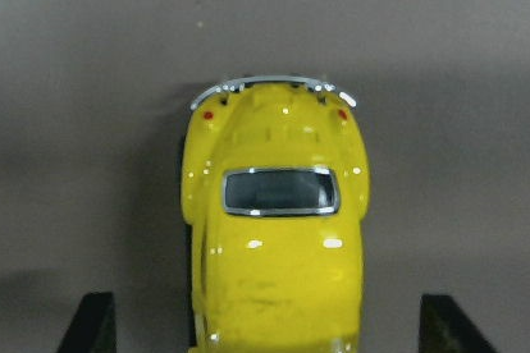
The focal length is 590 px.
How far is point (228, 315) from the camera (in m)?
0.130
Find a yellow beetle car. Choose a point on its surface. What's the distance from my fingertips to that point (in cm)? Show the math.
Where the fingertips would meet: at (263, 316), depth ≈ 16.0 cm
Yellow beetle car: at (274, 184), depth ≈ 12.9 cm
Forward = object depth - fingertip depth = 12.9 - 16.0 = -3.1 cm
Right of the fingertips ≈ 0.0 cm
Down from the fingertips ≈ -4.0 cm
Straight-line distance = sqrt(forward^2 + right^2 + down^2) = sqrt((-3.1)^2 + 0.0^2 + (-4.0)^2) = 5.1 cm
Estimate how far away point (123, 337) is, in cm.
12.7
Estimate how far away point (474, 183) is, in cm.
16.9
